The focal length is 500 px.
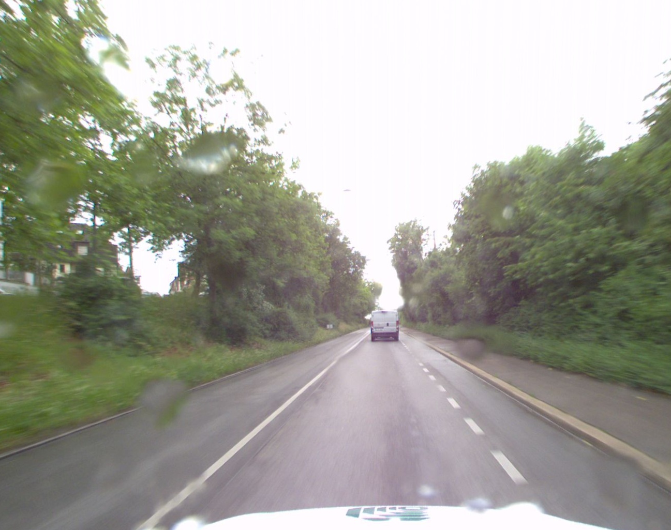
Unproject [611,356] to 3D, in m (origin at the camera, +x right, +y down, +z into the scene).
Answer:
(5.14, 1.66, 8.73)

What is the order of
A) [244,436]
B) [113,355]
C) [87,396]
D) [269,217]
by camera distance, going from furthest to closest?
[269,217] > [113,355] > [87,396] > [244,436]

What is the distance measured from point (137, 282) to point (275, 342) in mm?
13484

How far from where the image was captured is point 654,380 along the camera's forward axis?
24.4ft

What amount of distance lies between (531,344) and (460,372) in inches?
101

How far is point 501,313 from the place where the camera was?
23442 millimetres

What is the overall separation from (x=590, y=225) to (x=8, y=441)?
12.6 meters

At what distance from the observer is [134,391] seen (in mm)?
11142

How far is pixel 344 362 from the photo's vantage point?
17824 millimetres

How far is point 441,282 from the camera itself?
3278cm

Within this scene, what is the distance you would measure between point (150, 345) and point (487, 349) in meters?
12.1

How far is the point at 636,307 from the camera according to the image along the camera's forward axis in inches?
378

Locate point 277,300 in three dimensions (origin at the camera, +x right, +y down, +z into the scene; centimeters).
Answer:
(-410, 271, 3766)

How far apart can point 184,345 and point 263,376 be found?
21.5 ft

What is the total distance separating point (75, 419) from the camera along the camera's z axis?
347 inches

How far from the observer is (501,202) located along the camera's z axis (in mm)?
16654

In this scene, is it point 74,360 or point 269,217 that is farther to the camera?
point 269,217

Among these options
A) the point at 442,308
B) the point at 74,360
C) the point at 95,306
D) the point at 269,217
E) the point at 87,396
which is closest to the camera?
the point at 87,396

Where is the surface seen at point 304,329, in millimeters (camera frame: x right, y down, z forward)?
(-1885, 4357, 33861)

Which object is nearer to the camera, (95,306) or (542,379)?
(542,379)

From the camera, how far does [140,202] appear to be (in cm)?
2035

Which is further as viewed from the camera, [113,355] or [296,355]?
[296,355]

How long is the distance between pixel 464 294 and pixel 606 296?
1731cm
